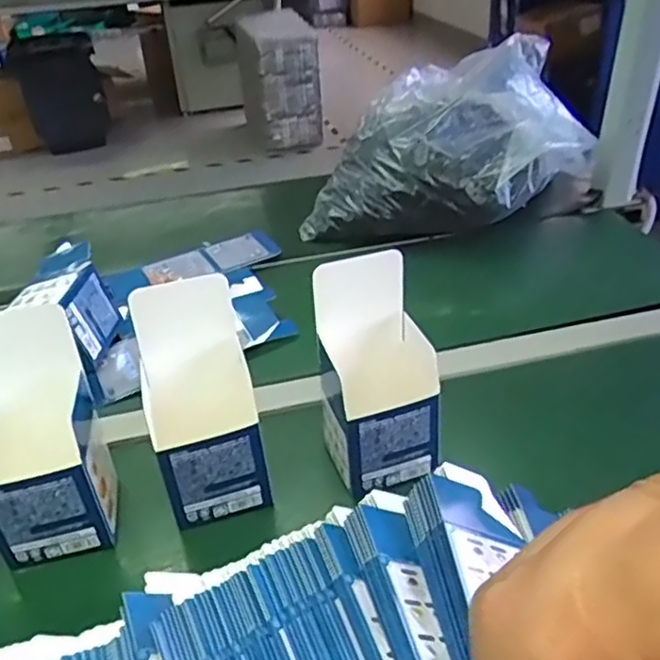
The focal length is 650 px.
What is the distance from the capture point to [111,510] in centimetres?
54.3

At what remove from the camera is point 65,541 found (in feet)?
1.69

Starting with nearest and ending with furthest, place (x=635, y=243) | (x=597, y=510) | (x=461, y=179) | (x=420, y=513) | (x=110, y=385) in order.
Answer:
(x=597, y=510) → (x=420, y=513) → (x=110, y=385) → (x=461, y=179) → (x=635, y=243)

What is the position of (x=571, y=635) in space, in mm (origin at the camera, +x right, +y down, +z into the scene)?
(53, 67, 143)

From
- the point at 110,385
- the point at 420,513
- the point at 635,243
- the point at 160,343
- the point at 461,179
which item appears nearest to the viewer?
the point at 420,513

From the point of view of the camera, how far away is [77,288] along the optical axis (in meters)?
0.69

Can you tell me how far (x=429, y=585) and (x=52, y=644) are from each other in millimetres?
211

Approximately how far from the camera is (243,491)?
539 mm

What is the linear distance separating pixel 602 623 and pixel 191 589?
11.59 inches

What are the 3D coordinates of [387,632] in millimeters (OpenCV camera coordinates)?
(31, 160, 347)

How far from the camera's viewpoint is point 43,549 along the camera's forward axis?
51.3 centimetres

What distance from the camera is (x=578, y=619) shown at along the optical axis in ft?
0.47

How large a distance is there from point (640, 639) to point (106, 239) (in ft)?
3.27

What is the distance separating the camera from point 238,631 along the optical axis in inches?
13.85

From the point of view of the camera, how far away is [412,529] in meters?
0.41

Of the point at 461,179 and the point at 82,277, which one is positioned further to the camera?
the point at 461,179

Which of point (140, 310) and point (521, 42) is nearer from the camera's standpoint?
point (140, 310)

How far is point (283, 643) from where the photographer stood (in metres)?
0.35

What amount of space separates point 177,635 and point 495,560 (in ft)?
0.60

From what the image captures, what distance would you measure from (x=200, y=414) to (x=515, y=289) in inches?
29.45

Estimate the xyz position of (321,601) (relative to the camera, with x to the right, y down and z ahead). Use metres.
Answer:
(-0.005, 0.151, 0.364)

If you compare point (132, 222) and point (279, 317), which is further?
point (132, 222)
